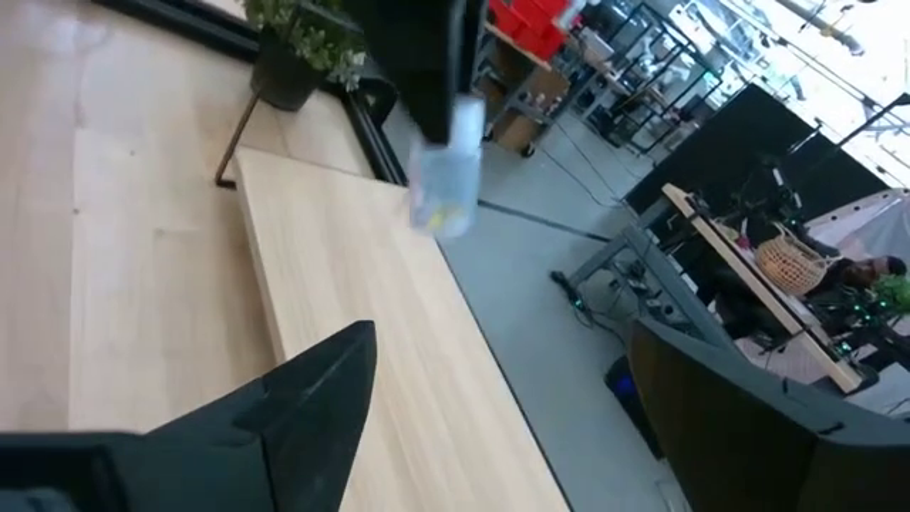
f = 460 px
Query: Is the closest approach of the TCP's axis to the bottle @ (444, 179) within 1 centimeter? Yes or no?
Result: No.
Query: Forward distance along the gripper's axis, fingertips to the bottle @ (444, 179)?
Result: About 109 millimeters along the axis.
